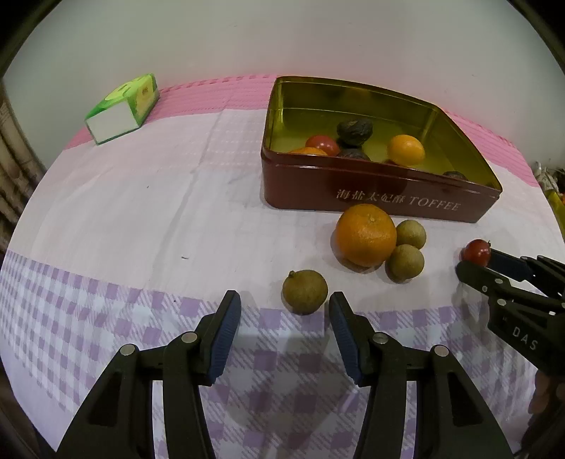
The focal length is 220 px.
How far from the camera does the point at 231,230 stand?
0.158 meters

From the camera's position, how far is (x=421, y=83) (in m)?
0.292

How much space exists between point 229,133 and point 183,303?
7.44 inches

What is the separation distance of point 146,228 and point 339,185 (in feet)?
0.517

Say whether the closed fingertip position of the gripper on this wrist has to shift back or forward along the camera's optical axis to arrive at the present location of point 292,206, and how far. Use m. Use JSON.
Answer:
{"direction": "forward", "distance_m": 0.035}

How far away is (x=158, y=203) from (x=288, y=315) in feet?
0.482

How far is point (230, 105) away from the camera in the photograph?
26.6cm

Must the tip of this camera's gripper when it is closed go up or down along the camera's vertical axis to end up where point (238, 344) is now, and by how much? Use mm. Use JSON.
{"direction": "down", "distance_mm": 28}

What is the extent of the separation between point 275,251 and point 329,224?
0.154 feet

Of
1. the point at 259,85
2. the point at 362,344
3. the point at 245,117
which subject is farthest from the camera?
the point at 259,85

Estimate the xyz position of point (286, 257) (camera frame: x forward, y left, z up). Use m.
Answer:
(0.147, -0.002, -0.013)

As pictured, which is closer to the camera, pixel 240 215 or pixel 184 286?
pixel 184 286

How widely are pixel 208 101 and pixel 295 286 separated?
0.315 meters

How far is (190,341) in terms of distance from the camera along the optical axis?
0.073 meters

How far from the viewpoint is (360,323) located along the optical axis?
0.087 m

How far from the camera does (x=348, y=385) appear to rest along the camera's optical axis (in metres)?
0.105

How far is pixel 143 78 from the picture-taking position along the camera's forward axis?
0.804ft

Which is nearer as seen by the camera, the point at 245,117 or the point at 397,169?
the point at 397,169

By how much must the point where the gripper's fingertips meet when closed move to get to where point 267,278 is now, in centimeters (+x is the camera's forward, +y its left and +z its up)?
(0.9, 1.0, 0.9)

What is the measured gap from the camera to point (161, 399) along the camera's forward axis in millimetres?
95

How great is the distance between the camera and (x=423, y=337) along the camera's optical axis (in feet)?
0.383

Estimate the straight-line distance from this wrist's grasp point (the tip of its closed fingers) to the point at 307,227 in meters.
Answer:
0.055

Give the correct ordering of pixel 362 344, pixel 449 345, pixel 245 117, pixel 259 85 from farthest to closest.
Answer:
pixel 259 85 → pixel 245 117 → pixel 449 345 → pixel 362 344

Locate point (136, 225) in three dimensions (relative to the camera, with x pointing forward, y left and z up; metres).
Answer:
(0.160, 0.130, 0.012)

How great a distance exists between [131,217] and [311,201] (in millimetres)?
161

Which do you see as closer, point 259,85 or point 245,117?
point 245,117

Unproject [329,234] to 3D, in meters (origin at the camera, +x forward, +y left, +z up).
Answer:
(0.158, -0.034, 0.004)
